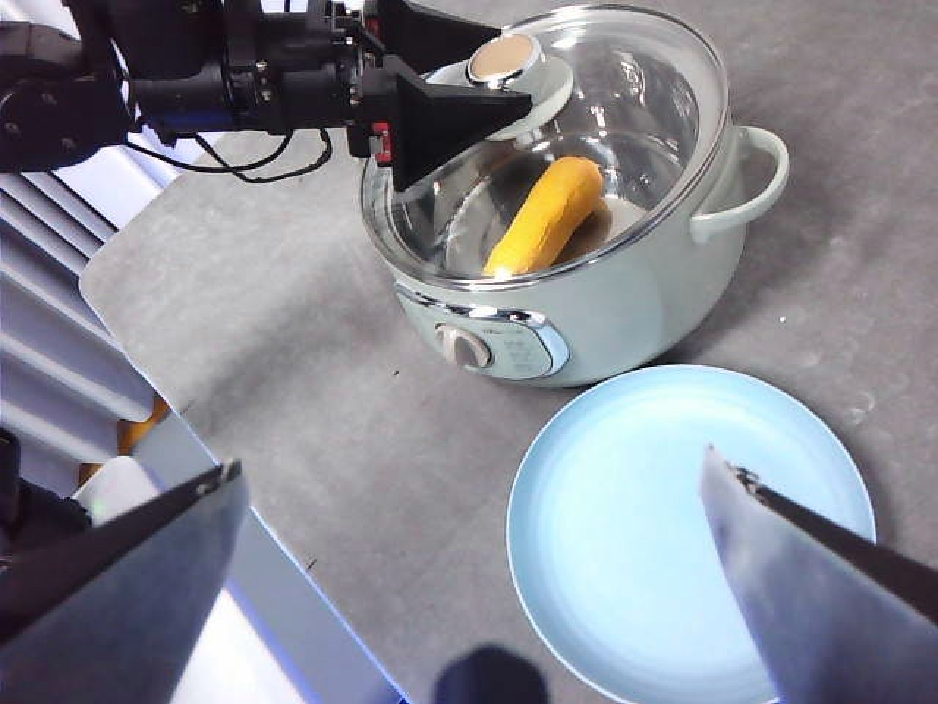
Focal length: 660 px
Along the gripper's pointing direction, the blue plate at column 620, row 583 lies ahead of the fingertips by 19 cm.
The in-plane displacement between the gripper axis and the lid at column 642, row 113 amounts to 12 cm right and 6 cm up.
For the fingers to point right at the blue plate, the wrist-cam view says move down.
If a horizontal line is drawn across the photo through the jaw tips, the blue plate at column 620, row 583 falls below it.
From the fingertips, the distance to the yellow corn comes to 35 cm.
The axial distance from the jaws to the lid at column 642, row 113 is 38 cm.
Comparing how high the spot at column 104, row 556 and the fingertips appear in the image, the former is lower.
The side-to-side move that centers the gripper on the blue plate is 8 cm right.
